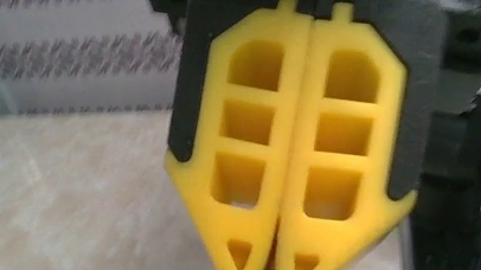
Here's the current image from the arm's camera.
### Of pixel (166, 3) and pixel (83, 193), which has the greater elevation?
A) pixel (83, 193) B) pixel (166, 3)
B

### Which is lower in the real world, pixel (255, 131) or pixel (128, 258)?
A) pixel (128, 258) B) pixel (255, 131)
A

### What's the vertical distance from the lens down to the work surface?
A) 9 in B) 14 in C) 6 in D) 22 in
B

